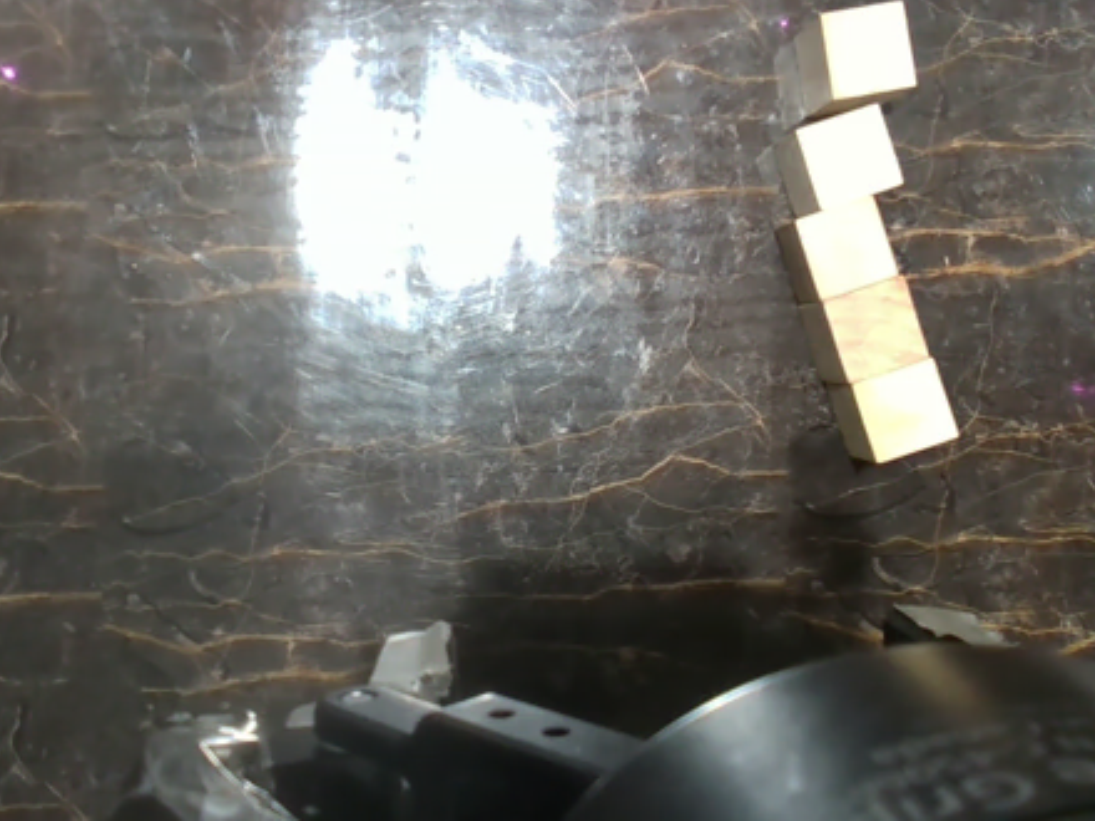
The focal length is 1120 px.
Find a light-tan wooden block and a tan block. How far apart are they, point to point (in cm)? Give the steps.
Light-tan wooden block: pixel (862, 324), depth ≈ 39.4 cm
Tan block: pixel (844, 65), depth ≈ 39.1 cm
Difference across the image ≈ 9.0 cm
Depth difference = 39.4 − 39.1 = 0.3 cm
Straight-line distance = √(difference across the image² + depth difference²) = √(9.0² + 0.3²) = 9.0 cm
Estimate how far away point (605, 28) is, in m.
0.420
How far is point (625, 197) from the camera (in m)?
0.422
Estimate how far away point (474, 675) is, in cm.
42.6
